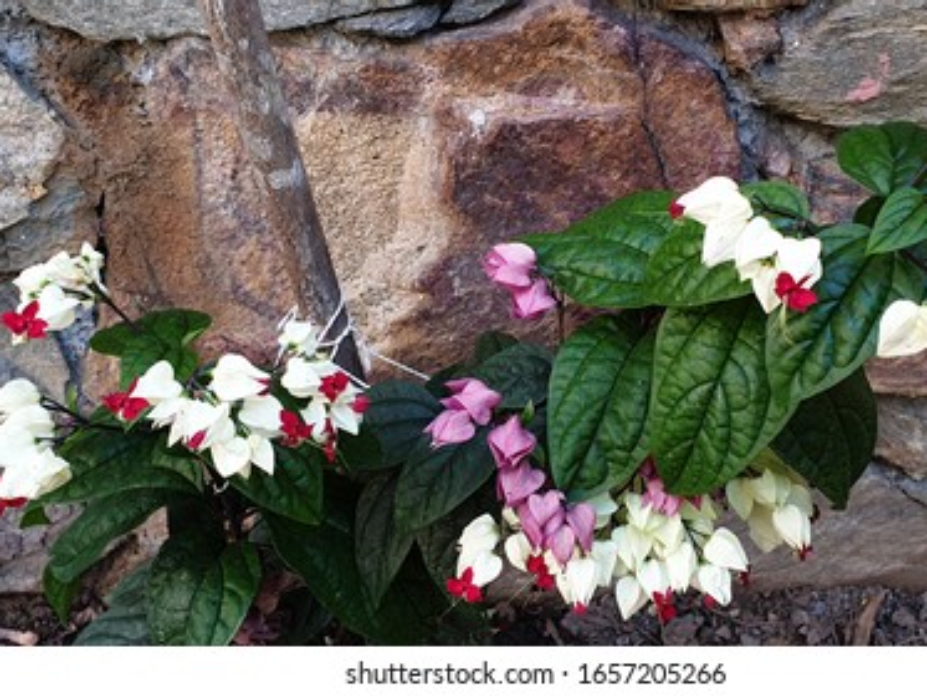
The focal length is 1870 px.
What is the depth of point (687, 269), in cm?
101.1
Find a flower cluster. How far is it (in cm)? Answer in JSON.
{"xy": [622, 535], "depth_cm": 111.0}
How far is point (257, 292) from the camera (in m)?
1.326
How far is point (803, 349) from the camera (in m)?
0.988
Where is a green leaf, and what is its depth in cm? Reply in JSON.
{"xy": [712, 396], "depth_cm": 102.2}
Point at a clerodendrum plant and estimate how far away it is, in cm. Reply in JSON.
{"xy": [528, 416], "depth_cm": 110.1}
